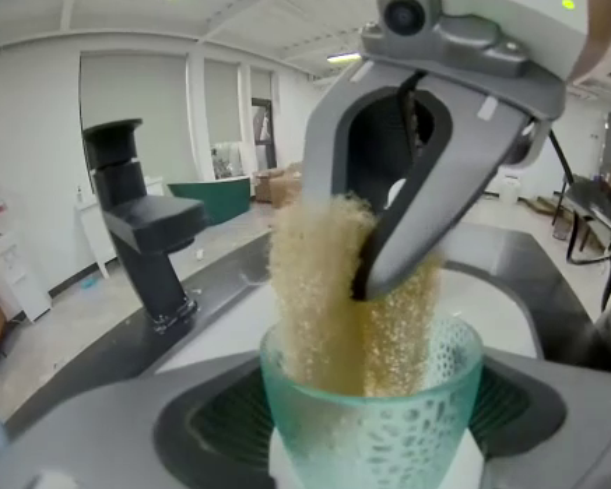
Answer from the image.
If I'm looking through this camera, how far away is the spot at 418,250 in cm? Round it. Approx. 8 cm.
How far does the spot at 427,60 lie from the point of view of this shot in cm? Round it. Approx. 8 cm.
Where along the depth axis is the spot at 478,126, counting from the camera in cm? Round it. Approx. 7 cm.
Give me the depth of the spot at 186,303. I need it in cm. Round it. Approx. 22 cm.
